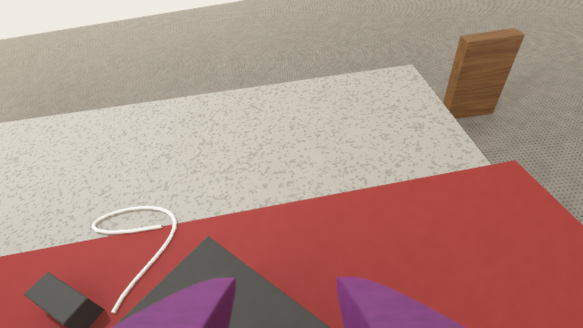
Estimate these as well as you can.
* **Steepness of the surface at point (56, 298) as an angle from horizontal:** 0 deg
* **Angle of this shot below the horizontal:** 43 deg
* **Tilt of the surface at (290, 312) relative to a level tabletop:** 0 deg
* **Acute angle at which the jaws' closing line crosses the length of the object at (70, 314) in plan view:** 27 deg
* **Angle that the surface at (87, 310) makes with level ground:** 90 deg
